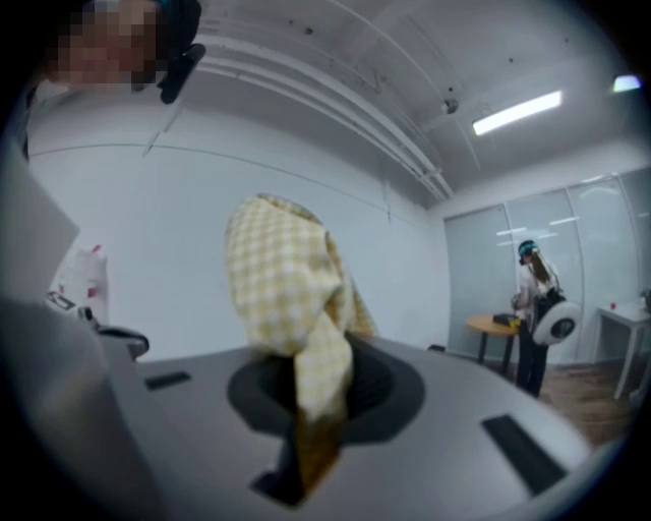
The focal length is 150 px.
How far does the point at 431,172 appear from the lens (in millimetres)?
1722

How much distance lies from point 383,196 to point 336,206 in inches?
35.08

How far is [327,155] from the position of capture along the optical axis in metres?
1.487

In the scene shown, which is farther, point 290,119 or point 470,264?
point 470,264

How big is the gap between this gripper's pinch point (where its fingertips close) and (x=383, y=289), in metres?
1.690

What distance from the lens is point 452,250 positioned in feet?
7.338

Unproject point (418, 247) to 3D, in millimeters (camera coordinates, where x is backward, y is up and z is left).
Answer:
(-2218, 130, -1420)

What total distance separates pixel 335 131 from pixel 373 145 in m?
0.775

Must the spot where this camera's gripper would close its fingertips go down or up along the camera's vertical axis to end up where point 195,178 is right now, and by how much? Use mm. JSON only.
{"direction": "up", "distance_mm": 599}

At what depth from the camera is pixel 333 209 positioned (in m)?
1.406

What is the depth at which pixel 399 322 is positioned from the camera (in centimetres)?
173.0

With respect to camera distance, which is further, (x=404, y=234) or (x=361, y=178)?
(x=404, y=234)

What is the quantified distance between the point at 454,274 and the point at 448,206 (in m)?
1.238

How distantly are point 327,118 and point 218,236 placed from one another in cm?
195.4

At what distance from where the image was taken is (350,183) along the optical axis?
5.269ft

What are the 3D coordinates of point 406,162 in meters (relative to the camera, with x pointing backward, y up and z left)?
(-1.652, 1.197, -0.989)

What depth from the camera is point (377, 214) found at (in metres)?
1.763

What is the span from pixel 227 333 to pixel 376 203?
1.956 m

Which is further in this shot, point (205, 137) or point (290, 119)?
point (290, 119)

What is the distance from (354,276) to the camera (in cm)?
143.5

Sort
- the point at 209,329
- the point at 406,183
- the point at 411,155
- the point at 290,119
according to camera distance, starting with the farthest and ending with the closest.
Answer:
the point at 406,183 → the point at 411,155 → the point at 290,119 → the point at 209,329

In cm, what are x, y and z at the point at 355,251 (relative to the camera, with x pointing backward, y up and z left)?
(-148.6, 4.1, -26.2)

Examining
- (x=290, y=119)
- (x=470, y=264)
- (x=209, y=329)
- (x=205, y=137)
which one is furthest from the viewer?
(x=470, y=264)

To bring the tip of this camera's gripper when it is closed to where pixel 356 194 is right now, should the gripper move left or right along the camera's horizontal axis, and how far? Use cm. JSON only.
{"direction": "right", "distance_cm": 31.3}

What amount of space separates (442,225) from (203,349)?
3522 mm

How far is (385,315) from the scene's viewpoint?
1.600 meters

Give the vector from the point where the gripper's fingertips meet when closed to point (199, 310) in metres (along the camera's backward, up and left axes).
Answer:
(-0.645, -0.288, 0.792)
